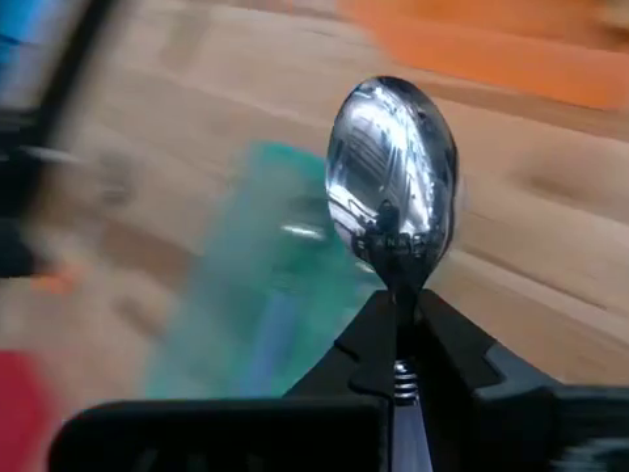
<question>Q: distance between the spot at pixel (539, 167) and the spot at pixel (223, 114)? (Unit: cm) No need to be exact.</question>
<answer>About 28 cm apart.</answer>
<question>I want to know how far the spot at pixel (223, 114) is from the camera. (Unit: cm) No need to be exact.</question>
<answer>Estimated at 40 cm.</answer>
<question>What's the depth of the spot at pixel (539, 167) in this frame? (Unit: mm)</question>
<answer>The spot at pixel (539, 167) sits about 238 mm away.</answer>
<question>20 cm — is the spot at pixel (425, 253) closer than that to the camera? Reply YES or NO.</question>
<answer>YES</answer>
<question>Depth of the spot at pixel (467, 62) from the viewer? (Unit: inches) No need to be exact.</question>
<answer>11 in or so.</answer>
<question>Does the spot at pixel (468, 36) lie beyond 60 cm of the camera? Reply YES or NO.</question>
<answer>NO</answer>
